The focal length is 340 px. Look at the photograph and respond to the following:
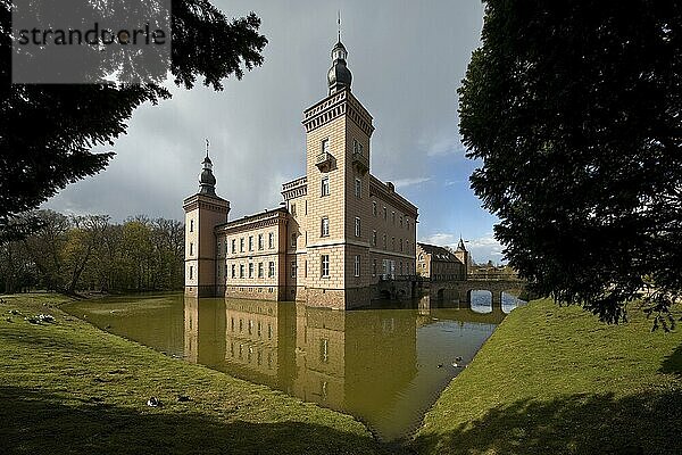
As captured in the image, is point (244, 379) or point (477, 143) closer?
point (477, 143)

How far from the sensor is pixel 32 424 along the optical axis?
459 centimetres

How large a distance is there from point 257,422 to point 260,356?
21.7ft

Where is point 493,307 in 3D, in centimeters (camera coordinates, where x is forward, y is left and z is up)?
(2828, -1266, -664)

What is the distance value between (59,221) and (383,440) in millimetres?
55585

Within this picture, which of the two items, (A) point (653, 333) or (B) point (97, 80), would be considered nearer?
(B) point (97, 80)

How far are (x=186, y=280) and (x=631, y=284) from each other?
4494cm

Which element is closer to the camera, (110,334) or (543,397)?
(543,397)

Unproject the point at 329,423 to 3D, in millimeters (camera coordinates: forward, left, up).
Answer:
(5902, 206, -3389)

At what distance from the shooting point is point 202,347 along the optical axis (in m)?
13.4

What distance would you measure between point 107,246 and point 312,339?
4770cm

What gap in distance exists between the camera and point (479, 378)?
26.7 ft

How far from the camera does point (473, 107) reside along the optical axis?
555 cm

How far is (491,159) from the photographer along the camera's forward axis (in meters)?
5.58

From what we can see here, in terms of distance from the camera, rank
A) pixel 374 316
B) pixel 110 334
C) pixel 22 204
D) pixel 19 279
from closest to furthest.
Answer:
pixel 22 204 < pixel 110 334 < pixel 374 316 < pixel 19 279

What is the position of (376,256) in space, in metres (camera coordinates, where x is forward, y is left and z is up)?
(33.34, -3.50, -2.83)

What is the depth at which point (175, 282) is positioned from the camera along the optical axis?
188ft

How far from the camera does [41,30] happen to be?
3.49 m

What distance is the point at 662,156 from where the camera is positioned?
170 inches

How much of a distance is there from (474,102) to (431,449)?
18.0 feet

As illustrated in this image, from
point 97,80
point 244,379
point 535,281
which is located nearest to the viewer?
point 97,80

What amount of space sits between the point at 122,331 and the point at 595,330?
1976 centimetres

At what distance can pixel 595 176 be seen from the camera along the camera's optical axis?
15.2 feet
